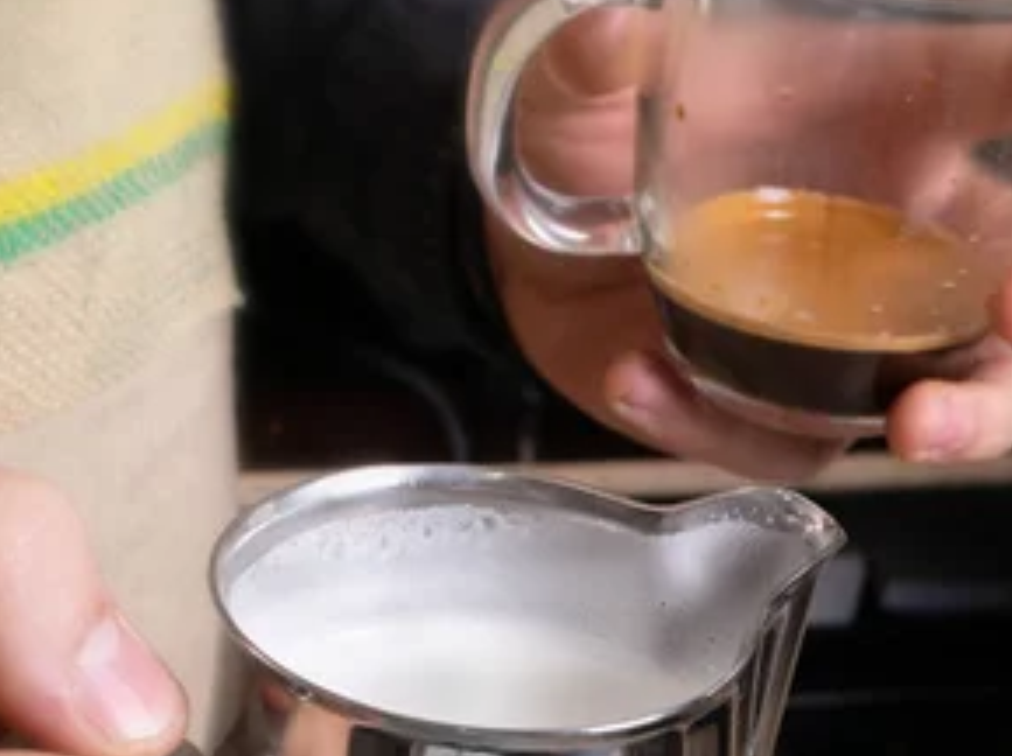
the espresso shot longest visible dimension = 5 cm
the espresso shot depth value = 46 cm
